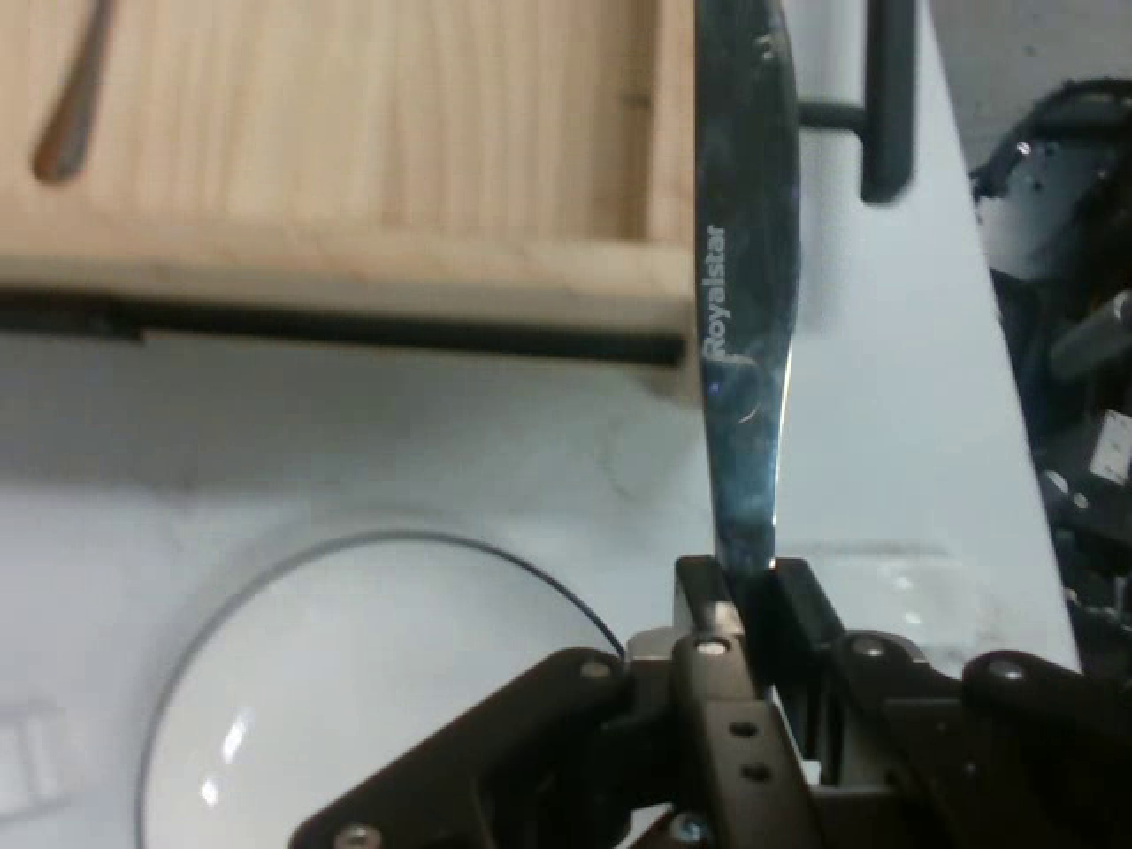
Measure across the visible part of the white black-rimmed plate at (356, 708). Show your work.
True size ≈ 14.4 cm
Edge pixels: (144, 793), (519, 566)
Size in the image = √((519 - 144)² + (793 - 566)²) = 438 px
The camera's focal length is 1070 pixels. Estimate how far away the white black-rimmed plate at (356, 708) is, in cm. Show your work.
Depth = focal length × true size / size in the image = 1070 × 14.4 / 438 = 35.2 cm
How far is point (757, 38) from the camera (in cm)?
16.7
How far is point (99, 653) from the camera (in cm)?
39.0
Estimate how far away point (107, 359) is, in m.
0.412
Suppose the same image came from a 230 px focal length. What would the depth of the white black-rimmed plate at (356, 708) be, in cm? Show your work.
Depth = focal length × true size / size in the image = 230 × 14.4 / 438 = 7.6 cm
